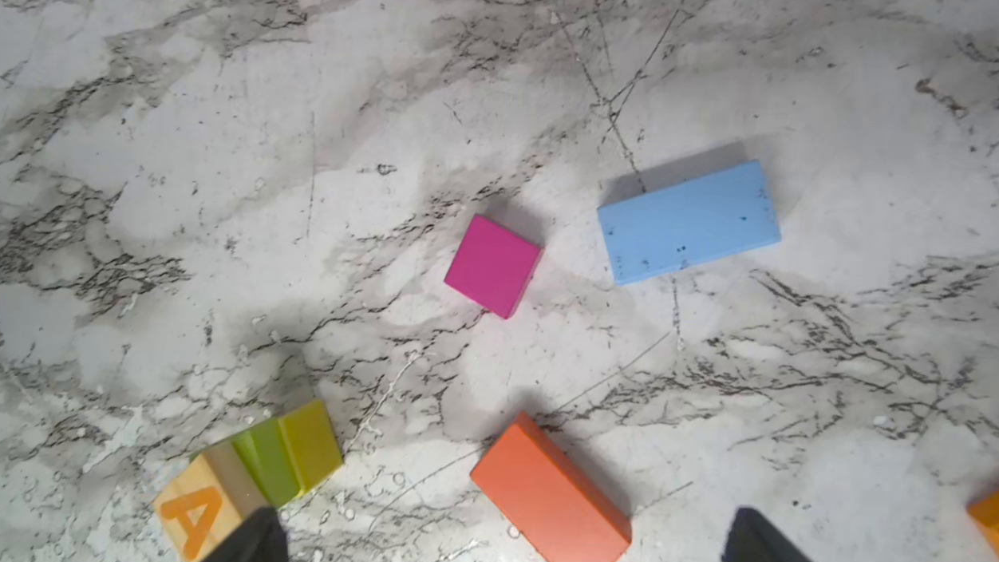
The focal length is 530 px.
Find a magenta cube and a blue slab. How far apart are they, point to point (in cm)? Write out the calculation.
Magenta cube: pixel (495, 256), depth ≈ 21.1 cm
Blue slab: pixel (703, 219), depth ≈ 19.4 cm
Offset in the image plane ≈ 7.7 cm
Depth offset = 21.1 - 19.4 = 1.7 cm
Straight-line distance = √(offset in the image plane² + depth offset²) = √(7.7² + 1.7²) = 7.9 cm
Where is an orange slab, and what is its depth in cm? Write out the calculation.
Position in the image: (549, 499)
Opposite edges: (522, 533), (583, 473)
Size in pixels = √((583 - 522)² + (533 - 473)²) = 86 px
True size ≈ 3.2 cm
Depth = focal length · true size / size in pixels = 530 · 3.2 / 86 = 19.7 cm
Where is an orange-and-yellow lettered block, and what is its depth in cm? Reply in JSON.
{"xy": [208, 499], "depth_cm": 18.5}
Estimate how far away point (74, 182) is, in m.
0.275
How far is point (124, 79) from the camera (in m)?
0.270
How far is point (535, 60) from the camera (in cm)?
22.4
